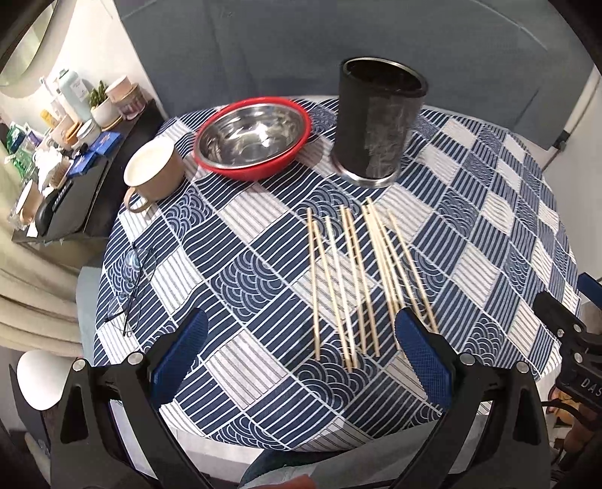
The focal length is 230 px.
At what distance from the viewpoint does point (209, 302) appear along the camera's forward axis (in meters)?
0.264

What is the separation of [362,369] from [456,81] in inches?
22.46

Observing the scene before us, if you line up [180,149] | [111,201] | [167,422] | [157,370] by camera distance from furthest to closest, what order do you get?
[180,149] > [111,201] > [167,422] > [157,370]

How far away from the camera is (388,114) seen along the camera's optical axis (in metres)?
0.205

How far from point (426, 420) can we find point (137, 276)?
17.36 inches

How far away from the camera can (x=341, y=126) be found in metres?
0.268

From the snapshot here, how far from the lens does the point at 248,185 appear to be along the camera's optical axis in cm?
33.2

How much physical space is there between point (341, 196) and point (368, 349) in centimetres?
20.5

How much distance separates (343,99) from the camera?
22.6cm

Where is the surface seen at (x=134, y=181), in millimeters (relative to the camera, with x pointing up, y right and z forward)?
(96, -249, 273)

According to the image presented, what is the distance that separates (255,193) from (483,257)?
35.9 cm

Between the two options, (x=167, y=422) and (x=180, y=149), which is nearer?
(x=167, y=422)

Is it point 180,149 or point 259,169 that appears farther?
point 180,149

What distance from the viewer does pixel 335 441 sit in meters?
0.192

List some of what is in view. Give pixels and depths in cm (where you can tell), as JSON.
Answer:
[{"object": "tall black cylindrical holder", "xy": [377, 122], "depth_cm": 21.9}, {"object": "beige mug", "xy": [154, 173], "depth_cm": 27.3}, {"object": "cluttered side shelf", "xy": [56, 151]}]

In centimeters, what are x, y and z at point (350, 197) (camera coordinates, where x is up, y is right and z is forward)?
(6.7, 7.1, 31.5)

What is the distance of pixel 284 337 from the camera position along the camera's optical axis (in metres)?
0.248

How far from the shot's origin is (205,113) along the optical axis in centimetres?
42.4
